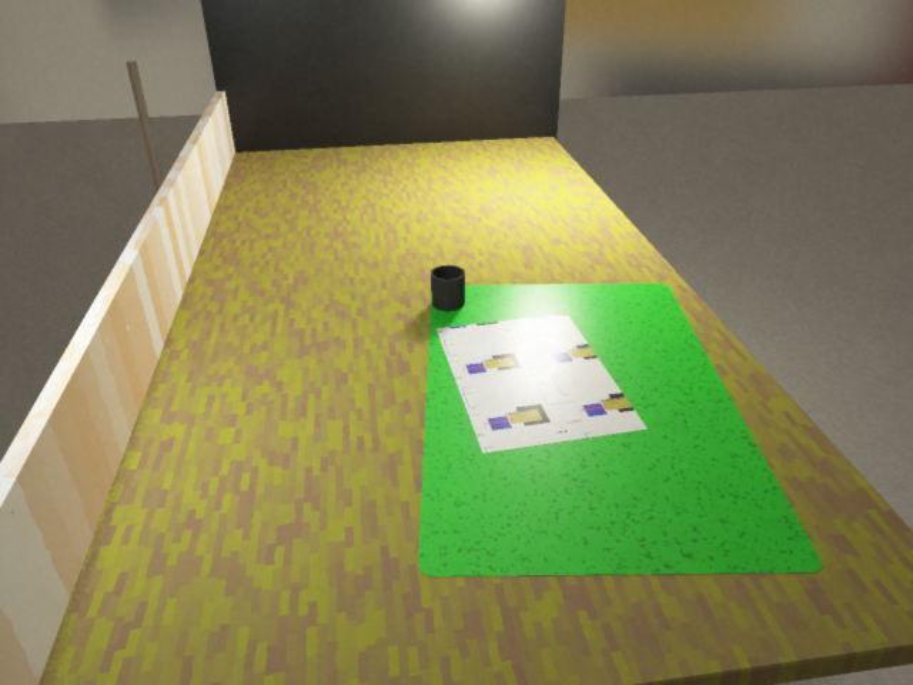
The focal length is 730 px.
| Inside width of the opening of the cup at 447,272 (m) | 0.048 meters |
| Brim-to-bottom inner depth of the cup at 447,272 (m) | 0.053 meters |
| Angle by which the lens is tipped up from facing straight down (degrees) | 58° |
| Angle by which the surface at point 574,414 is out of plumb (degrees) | 90° |
